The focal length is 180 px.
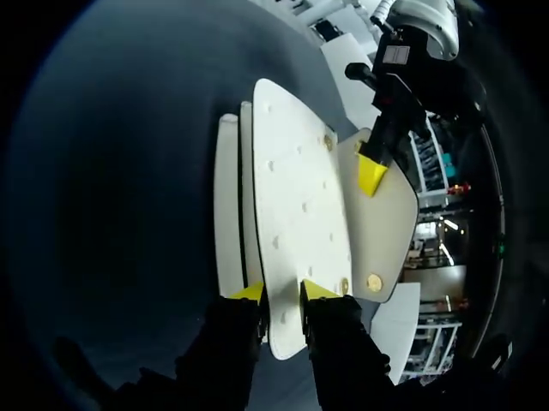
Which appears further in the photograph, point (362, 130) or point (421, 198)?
point (421, 198)

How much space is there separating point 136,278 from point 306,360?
237 millimetres

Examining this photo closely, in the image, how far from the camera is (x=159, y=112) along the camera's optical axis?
10.2 cm

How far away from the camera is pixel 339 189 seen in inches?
7.19

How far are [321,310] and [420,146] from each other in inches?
110.52

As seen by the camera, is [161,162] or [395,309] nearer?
[161,162]

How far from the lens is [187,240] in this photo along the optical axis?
0.12m

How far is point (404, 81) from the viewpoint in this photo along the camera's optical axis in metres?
0.10

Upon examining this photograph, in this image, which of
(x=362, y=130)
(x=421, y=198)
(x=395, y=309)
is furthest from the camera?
(x=421, y=198)

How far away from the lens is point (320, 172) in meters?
0.16

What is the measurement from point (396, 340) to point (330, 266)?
0.48 metres

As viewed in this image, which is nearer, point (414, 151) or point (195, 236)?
point (195, 236)

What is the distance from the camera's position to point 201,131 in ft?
0.43

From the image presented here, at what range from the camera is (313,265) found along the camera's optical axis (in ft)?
0.43

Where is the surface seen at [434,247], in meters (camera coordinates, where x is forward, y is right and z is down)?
(2.629, 2.977, 0.681)

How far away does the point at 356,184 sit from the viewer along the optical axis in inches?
7.28

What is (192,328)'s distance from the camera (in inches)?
4.07

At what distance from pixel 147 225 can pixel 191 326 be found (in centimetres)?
8.0

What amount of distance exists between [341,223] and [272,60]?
276 millimetres

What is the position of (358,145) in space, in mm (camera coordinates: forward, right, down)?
(184, 84, -75)

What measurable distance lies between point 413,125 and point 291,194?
0.493ft

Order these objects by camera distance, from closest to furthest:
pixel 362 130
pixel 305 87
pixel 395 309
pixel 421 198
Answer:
pixel 362 130 < pixel 305 87 < pixel 395 309 < pixel 421 198

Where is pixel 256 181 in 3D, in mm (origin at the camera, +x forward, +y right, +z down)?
(104, -15, -18)
